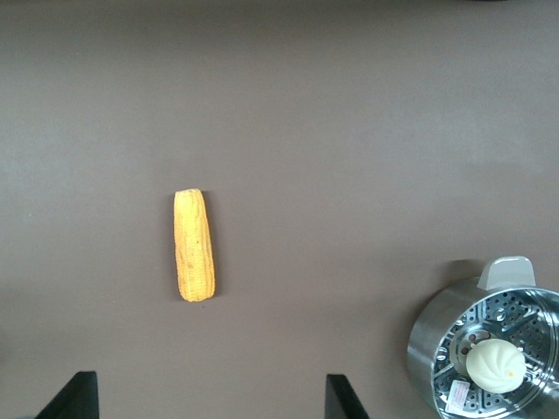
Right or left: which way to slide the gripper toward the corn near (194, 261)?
Left, that's it.

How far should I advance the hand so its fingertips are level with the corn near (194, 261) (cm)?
Approx. 36.6cm.

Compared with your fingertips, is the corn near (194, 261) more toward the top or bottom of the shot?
The corn near (194, 261) is closer to the top edge than the fingertips.

